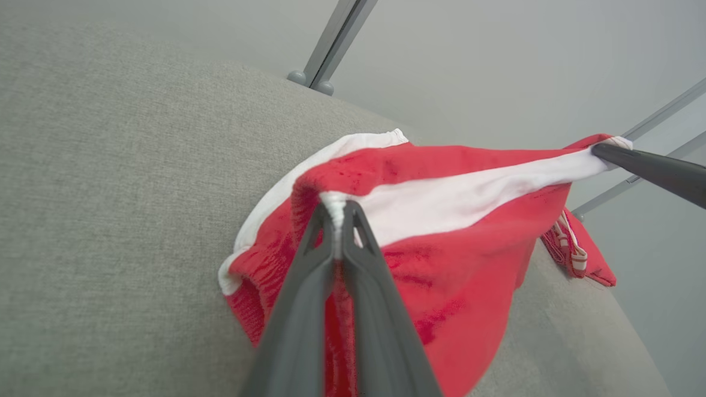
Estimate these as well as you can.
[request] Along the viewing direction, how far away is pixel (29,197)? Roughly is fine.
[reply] Approx. 0.13 meters.
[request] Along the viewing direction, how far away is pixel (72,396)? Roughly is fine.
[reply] Approx. 0.10 meters.
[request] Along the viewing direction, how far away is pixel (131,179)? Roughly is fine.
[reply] Approx. 0.16 meters.
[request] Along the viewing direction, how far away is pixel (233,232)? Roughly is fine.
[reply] Approx. 0.17 meters.
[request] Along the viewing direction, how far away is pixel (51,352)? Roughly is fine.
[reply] Approx. 0.11 meters.
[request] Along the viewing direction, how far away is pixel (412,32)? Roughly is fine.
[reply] Approx. 0.60 meters.
